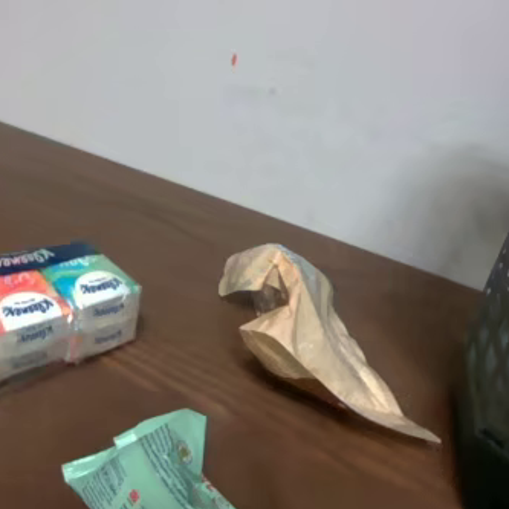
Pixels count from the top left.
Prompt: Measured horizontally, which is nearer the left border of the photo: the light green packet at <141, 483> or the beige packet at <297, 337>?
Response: the light green packet

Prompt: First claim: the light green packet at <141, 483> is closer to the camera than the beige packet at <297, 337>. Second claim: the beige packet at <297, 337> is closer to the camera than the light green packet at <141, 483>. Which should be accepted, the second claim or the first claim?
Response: the first claim

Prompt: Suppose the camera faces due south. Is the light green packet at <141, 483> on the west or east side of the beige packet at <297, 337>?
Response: east

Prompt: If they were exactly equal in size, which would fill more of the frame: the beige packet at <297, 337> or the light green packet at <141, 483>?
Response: the light green packet

